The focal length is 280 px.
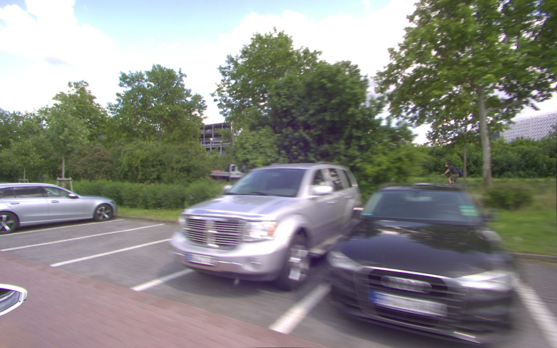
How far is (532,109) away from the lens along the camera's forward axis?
55.2 feet

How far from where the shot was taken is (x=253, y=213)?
3.72 m

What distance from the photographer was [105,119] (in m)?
36.9

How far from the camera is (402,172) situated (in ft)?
41.1

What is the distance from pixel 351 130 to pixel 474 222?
8.85 m

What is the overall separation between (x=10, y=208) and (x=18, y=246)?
259cm

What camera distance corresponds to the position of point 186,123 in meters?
29.5

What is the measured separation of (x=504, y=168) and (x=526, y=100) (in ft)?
83.2

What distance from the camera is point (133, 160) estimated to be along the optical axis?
18001mm

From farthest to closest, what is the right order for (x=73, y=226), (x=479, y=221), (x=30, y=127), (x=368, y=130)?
(x=30, y=127)
(x=368, y=130)
(x=73, y=226)
(x=479, y=221)

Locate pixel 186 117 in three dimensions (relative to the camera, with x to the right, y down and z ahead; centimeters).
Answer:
(-980, -622, 3005)

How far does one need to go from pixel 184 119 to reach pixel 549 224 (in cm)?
2970

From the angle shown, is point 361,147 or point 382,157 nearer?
point 382,157

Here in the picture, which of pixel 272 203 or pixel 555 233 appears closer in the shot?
pixel 272 203

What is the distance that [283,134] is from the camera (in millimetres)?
13544

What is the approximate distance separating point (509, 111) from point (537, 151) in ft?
97.9

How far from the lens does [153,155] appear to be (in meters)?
18.6

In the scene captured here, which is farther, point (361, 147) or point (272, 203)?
point (361, 147)

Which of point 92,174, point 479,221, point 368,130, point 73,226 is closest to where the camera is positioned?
point 479,221

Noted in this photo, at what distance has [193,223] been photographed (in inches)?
156

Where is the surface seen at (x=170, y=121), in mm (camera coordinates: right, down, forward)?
(-11800, -5996, 30964)

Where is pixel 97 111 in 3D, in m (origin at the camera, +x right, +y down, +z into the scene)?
(-22.98, -8.33, 36.19)

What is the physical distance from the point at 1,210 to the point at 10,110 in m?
50.9
